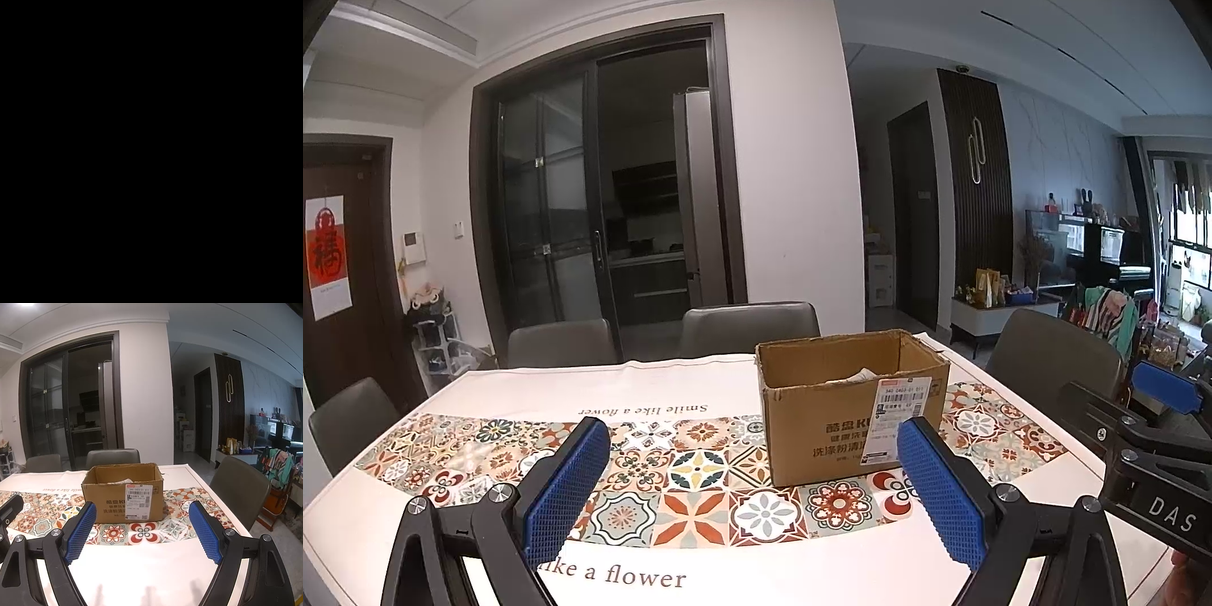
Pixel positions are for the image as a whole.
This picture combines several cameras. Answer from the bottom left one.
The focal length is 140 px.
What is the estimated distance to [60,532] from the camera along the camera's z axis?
0.066m

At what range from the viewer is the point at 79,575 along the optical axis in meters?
0.215

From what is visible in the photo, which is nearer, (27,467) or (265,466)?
(27,467)

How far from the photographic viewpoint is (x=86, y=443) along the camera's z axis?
3.429 m

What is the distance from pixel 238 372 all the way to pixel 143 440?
8.150 ft

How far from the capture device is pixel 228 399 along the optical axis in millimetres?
2319

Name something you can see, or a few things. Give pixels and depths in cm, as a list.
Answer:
- cardboard box (122, 495): 38.3 cm
- chair (240, 486): 50.7 cm
- desk (140, 567): 26.3 cm

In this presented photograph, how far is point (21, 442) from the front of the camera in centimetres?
147.3

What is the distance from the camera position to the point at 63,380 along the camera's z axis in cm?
144.6

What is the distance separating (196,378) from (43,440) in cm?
350.7

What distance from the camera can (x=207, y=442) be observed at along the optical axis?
10.288 ft

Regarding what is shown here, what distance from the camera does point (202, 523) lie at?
90 mm

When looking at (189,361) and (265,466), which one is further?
(189,361)

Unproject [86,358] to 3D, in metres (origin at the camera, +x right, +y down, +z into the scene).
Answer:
(-1.029, -1.603, 1.804)

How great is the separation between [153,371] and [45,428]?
5.323ft

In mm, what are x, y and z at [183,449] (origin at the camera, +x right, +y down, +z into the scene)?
(852, -126, 3791)

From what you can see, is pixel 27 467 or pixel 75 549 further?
pixel 27 467

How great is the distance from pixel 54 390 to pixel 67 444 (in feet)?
2.651
